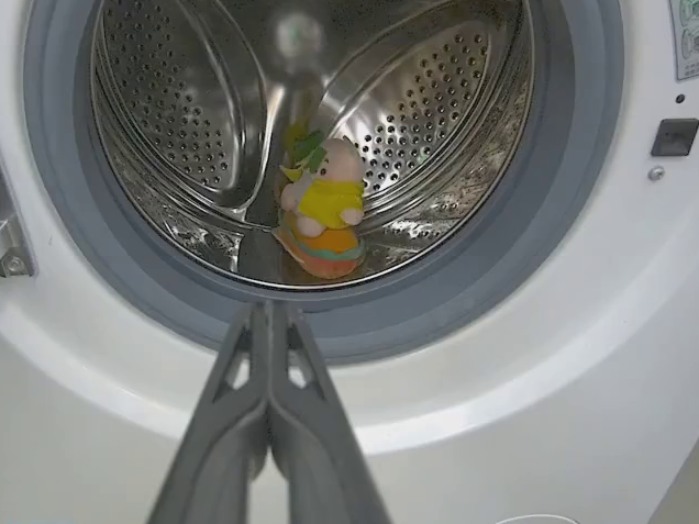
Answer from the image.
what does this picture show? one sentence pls A grey gripper is in front of an open front-load washer with a small colourful toy inside its metal drum.
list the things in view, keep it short A white washing machine with a metal drum and grey seal, a colourful toy, and grey gripper fingers.
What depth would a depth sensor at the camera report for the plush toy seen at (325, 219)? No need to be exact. Approximately 63 cm
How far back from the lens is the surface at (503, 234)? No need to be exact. Approximately 39 cm
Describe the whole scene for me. The camera looks into the open drum of a white front-loading washing machine with a grey rubber door seal. A small colourful toy figure with a yellow top sits near the front of the perforated metal drum. The closed grey gripper fingers reach in from the bottom of the frame.
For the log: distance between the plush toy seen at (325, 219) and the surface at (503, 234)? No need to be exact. Approximately 29 cm
